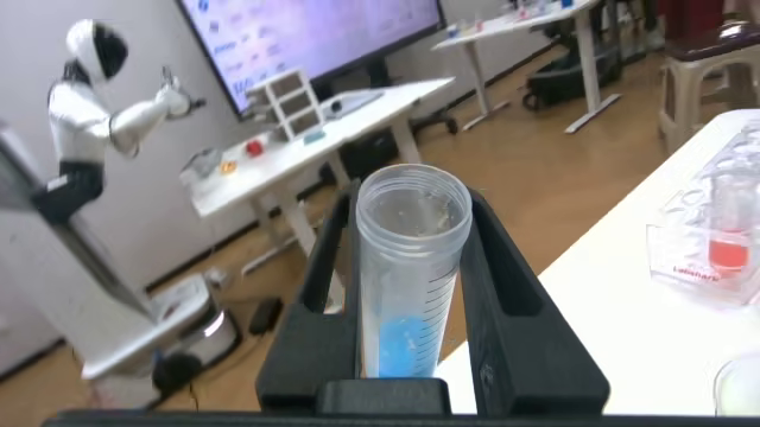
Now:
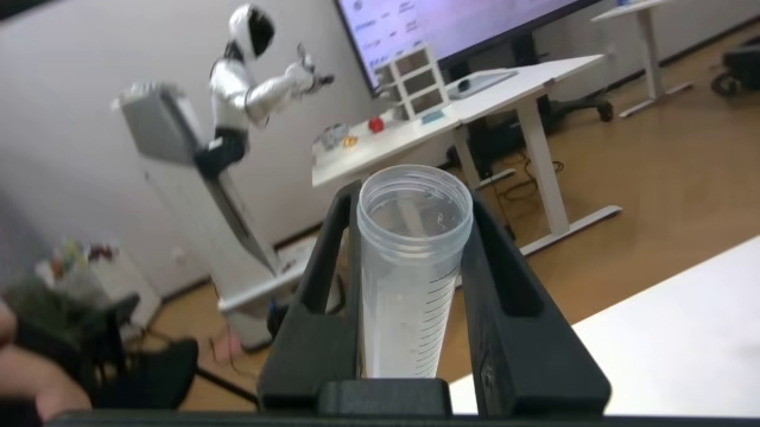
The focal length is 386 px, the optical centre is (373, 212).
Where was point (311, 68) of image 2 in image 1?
[182, 91]
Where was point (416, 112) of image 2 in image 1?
[295, 133]
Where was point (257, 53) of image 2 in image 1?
[107, 75]
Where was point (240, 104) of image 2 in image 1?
[103, 133]
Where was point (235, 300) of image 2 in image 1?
[108, 361]
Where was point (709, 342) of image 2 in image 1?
[614, 284]
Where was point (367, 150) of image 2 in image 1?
[251, 174]
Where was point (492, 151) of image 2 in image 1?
[362, 166]
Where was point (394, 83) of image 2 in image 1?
[271, 105]
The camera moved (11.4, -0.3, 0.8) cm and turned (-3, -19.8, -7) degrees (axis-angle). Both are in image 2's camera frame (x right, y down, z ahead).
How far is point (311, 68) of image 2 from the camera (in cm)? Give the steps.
Same point in image 1: (182, 91)
Lens distortion: small
With the camera's turn undone = (182, 91) rotated by (3, 19.8, 7) degrees = (342, 68)
Shift in x = 342 - 311 = 31 px
Pixels from centre = 342 - 373 = -31 px
Depth = (focal length × move right - pixels from centre × move ahead) / shift = (386 × 11.4 - (-31) × 0.8) / 31 = (4400.4 - (-24.8)) / 31 = 4425.2 / 31 = 142.7 cm
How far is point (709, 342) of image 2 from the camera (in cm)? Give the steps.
Same point in image 1: (614, 284)
Lens distortion: small
With the camera's turn undone = (614, 284) rotated by (3, 19.8, 7) degrees = (841, 334)
Shift in x = 841 - 709 = 132 px
Pixels from centre = 841 - 373 = 468 px
Depth = (focal length × move right - pixels from centre × move ahead) / shift = (386 × 11.4 - 468 × 0.8) / 132 = (4400.4 - 374.4) / 132 = 4026 / 132 = 30.5 cm
